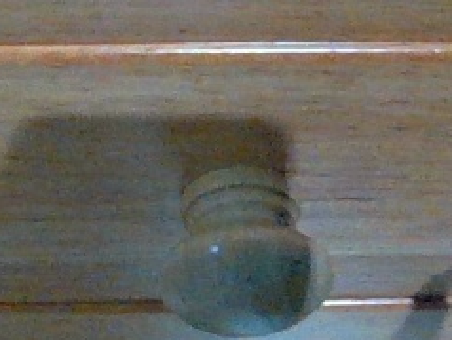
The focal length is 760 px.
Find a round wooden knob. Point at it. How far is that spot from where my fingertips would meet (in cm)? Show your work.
Where the fingertips would meet: at (274, 277), depth ≈ 10.2 cm
Round wooden knob: at (244, 276), depth ≈ 10.2 cm
Forward = object depth − fingertip depth = 10.2 − 10.2 = 0.0 cm
Right of the fingertips ≈ -0.4 cm
Down from the fingertips ≈ 0.0 cm
Distance = √(forward² + right² + down²) = √(0.0² + (-0.4)² + 0.0²) = 0.4 cm
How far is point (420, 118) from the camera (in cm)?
10.0
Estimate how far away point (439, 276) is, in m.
0.134
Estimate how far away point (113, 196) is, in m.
0.110
